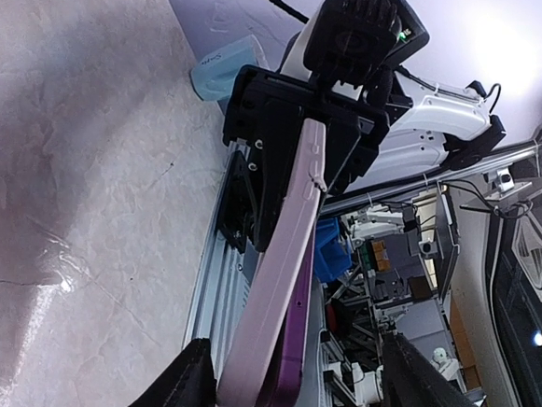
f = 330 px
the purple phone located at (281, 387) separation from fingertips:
1.4 cm.
